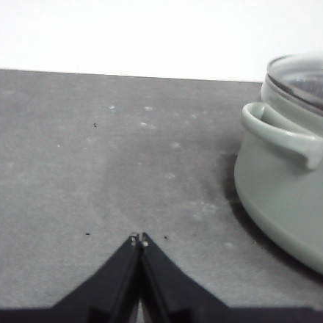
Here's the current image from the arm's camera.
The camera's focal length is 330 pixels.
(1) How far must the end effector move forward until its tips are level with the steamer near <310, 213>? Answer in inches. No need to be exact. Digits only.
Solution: 4
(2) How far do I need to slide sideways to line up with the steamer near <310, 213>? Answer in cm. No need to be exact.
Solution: 13 to the right
